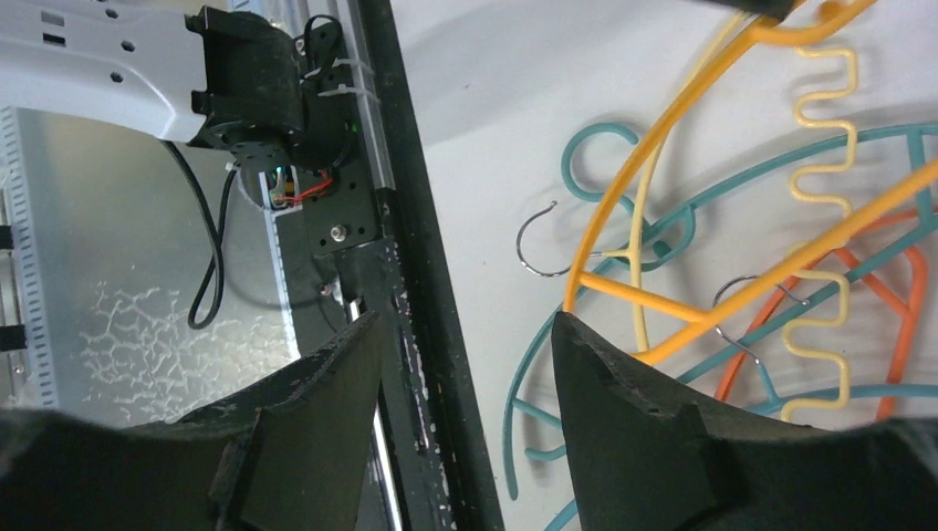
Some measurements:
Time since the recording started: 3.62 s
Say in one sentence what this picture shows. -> A black gripper points down at a white surface with orange, yellow and teal bent rods or tubes and curved metal hooks on it, beside some machinery with wires.
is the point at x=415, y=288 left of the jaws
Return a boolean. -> True
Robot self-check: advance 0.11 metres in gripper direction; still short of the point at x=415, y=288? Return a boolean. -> True
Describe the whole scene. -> Two black gripper fingers reach in from the bottom of the view. On the right, teal, orange, red and yellow bent pieces and shiny curved hooks lie over a white surface. On the left, past a long black edge, there is a white and black mechanical arm with loose cables above a speckled, scuffed panel.
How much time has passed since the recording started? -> 3.62 s
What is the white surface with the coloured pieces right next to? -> A long black strip or edge
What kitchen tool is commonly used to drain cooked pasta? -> A colander
